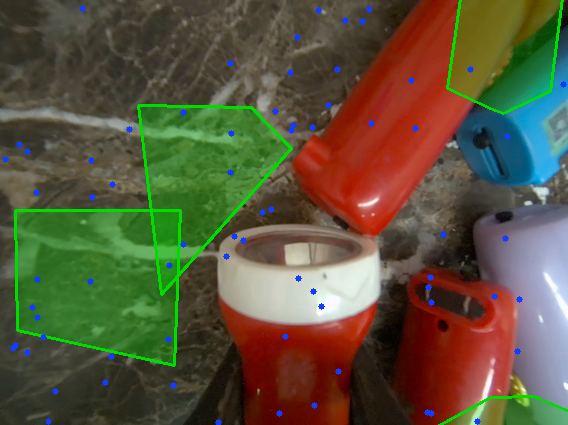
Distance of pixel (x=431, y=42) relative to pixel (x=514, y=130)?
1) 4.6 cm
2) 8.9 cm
1) 4.6 cm
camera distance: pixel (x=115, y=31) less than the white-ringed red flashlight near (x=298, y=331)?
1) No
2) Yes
1) No
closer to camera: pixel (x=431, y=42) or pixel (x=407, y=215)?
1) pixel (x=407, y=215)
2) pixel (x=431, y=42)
2) pixel (x=431, y=42)
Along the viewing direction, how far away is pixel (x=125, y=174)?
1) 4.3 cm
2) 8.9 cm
2) 8.9 cm
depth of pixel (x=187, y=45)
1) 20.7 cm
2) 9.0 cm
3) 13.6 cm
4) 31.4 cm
2) 9.0 cm
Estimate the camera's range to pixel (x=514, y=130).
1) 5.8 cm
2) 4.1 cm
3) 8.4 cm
3) 8.4 cm
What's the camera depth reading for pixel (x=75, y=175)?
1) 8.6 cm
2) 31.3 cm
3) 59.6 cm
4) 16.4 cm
1) 8.6 cm
